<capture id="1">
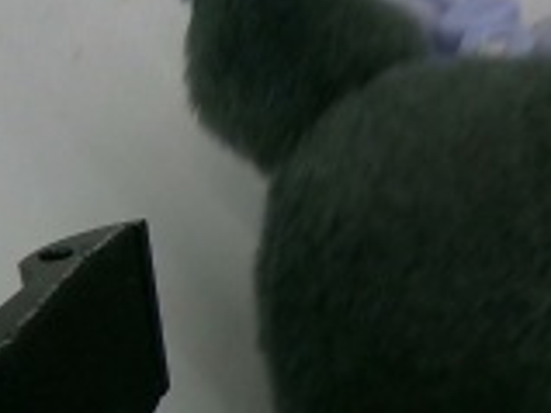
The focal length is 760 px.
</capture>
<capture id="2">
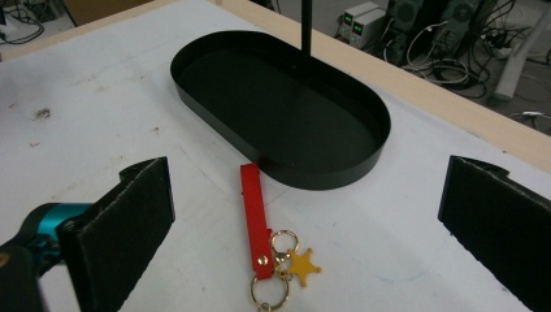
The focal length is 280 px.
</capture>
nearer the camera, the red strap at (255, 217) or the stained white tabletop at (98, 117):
The red strap.
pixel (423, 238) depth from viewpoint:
24 cm.
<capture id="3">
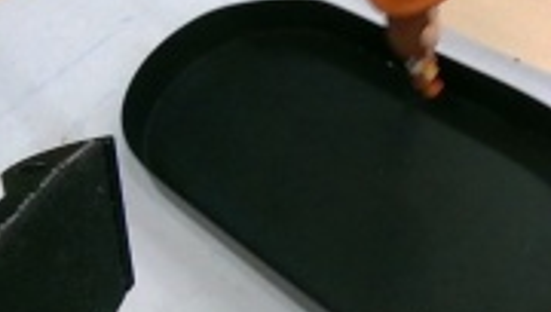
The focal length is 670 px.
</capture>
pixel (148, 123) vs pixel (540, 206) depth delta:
11 cm.
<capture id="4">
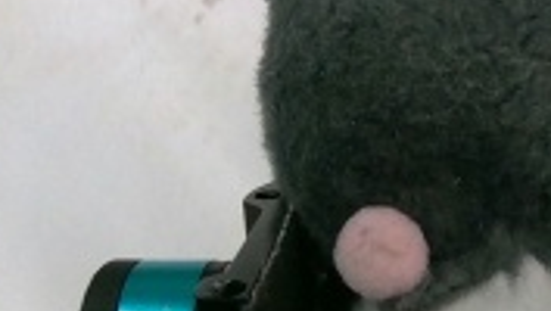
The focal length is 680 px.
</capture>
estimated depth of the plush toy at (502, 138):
7 cm.
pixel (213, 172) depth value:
25 cm.
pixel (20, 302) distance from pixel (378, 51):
23 cm.
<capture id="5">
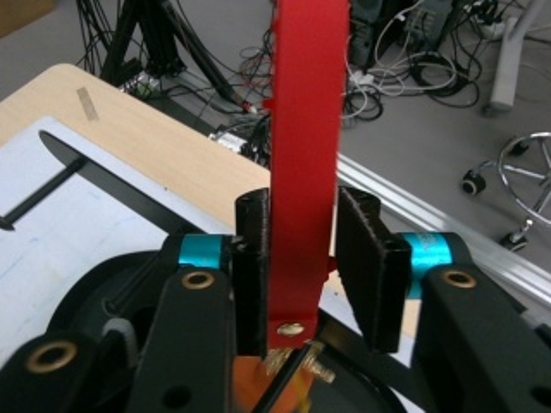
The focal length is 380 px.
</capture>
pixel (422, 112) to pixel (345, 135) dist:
30 cm.
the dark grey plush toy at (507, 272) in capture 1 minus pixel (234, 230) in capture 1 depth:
-6 cm.
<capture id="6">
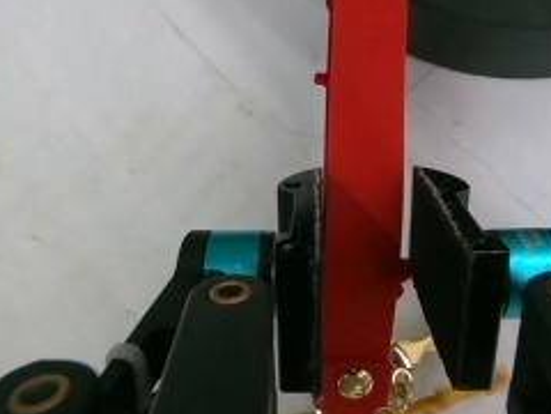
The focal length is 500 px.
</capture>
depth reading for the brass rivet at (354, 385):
8 cm.
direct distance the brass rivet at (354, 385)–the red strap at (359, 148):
4 cm.
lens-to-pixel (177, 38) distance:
17 cm.
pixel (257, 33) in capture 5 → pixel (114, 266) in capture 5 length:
150 cm.
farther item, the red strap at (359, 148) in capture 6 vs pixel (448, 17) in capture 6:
Pixel (448, 17) in capture 6.
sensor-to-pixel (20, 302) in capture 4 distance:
27 cm.
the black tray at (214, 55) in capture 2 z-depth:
42 cm.
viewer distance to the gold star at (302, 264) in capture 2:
22 cm.
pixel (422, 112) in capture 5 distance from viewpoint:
134 cm.
